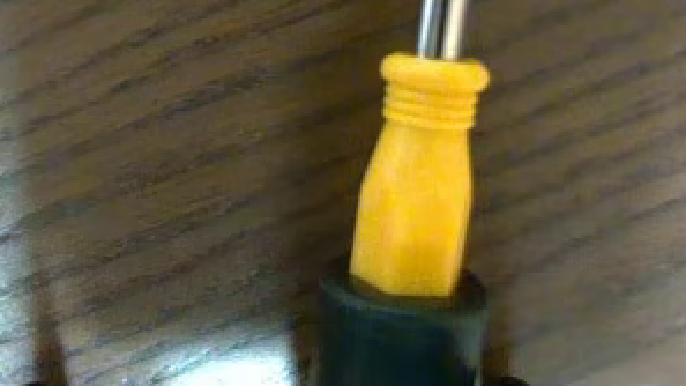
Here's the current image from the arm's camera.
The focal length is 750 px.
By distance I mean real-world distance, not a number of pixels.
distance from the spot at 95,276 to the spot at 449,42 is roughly 0.05 m
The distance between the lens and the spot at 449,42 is 0.08 m.
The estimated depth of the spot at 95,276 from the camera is 0.09 m.
